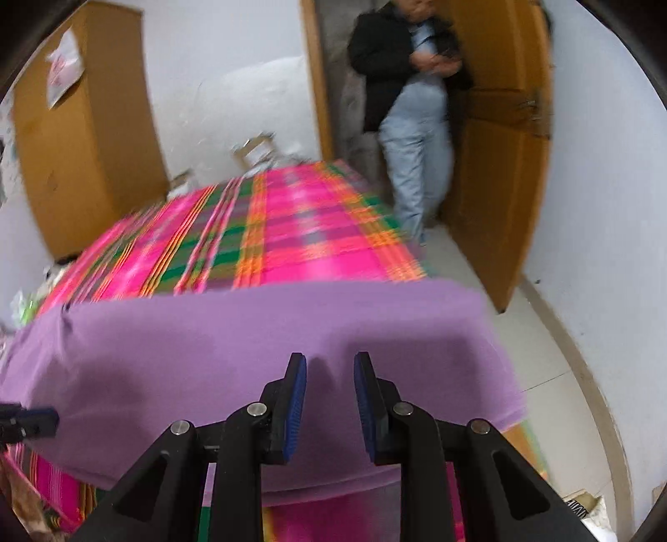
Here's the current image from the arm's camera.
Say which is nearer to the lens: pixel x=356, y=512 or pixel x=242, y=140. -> pixel x=356, y=512
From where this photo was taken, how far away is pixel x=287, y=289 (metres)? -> 0.193
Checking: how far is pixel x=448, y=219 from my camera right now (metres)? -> 1.578
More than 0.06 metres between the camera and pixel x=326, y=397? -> yep
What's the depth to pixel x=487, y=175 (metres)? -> 0.971
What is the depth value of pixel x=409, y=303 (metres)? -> 0.178
